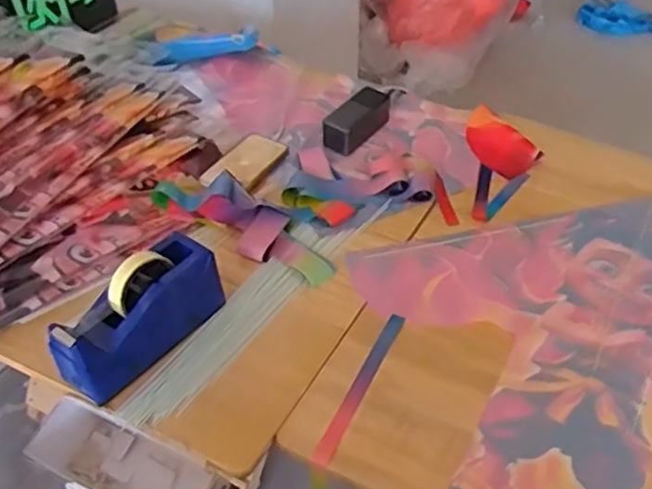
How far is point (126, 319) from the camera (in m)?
0.723
